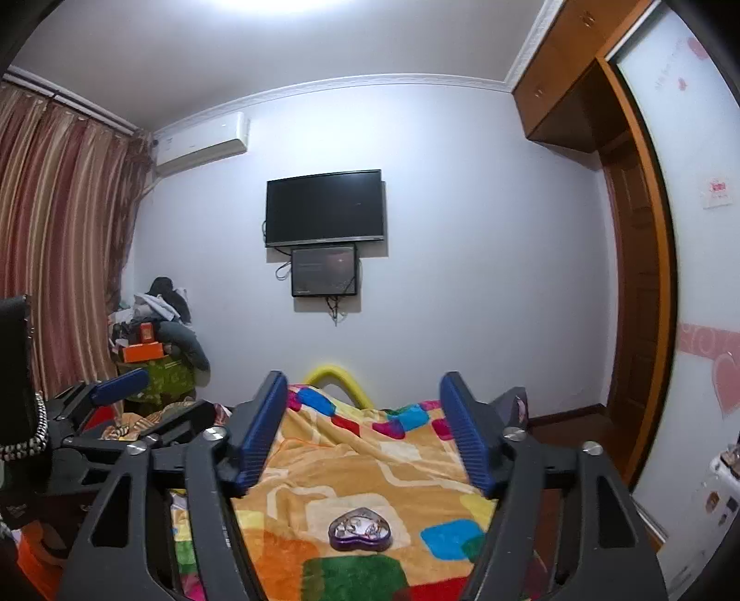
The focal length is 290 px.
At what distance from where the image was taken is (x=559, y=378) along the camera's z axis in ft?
5.264

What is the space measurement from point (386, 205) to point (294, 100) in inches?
43.95

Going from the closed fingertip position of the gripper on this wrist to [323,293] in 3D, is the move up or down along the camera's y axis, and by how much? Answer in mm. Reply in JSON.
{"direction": "up", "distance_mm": 109}

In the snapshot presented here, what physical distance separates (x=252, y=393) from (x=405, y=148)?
1.921 metres

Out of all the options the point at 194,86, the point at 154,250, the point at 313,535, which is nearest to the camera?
the point at 313,535

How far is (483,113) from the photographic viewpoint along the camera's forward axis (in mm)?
1550

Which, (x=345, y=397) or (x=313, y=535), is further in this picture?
(x=345, y=397)

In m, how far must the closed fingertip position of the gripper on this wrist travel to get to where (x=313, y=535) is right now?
0.441

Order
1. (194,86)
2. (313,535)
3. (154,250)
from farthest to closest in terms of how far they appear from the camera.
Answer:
(154,250), (194,86), (313,535)

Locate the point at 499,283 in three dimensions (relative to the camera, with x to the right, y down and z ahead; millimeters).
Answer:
(854, -137, 1614)

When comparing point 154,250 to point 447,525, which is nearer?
point 447,525

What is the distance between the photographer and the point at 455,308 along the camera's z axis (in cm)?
164.9

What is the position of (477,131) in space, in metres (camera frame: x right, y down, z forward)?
(0.800, -1.191, 1.565)

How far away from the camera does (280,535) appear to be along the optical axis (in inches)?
13.68

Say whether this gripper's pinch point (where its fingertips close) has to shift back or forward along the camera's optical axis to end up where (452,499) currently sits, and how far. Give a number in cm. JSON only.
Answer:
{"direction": "forward", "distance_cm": 32.0}

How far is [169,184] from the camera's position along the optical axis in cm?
180.1

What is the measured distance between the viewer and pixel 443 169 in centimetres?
160.8

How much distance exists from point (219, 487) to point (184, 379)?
2.063 meters

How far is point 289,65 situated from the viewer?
4.631 ft

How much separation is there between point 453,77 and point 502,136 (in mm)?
583

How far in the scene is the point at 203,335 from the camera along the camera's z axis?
1817 mm

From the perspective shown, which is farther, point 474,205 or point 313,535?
point 474,205

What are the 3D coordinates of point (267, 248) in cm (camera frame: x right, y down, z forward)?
(-59.5, -36.4, 174.1)

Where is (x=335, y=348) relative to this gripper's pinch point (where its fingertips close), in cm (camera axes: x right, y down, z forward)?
(-15.7, 22.3, 160.3)

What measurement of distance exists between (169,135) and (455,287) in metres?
2.656

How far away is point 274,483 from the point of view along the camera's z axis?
0.521 metres

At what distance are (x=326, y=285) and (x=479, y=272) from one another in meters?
0.921
